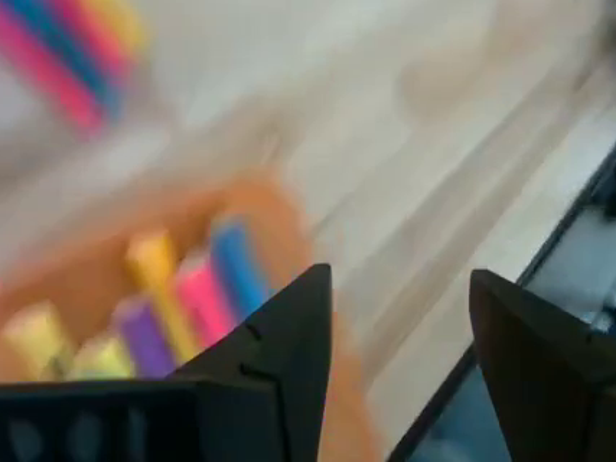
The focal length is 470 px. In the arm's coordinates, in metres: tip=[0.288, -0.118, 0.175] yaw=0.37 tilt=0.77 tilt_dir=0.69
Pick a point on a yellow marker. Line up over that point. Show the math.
Yellow marker: at (35, 332)
Going straight down, the gripper lands at: (158, 215)
Error right in the image ≈ -0.057 m
Error up in the image ≈ -0.041 m
Image right, in the arm's axes = (cos(yaw), sin(yaw)) = (cos(0.37), sin(0.37)) = (0.932, 0.362)
Image up, in the arm's axes = (-sin(yaw), cos(yaw)) = (-0.362, 0.932)
Move = error right × image right + error up × image up = -0.057 × (0.932, 0.362) + (-0.041) × (-0.362, 0.932) = (-0.038, -0.059) m
Goal = tip + move = (0.288, -0.118) + (-0.038, -0.059) = (0.250, -0.177) m
Length of the move = √((-0.038)² + (-0.059)²) = 0.070 m
Lined up before the move (within 0.02 m)? 0.070 ≥ 0.02, so no
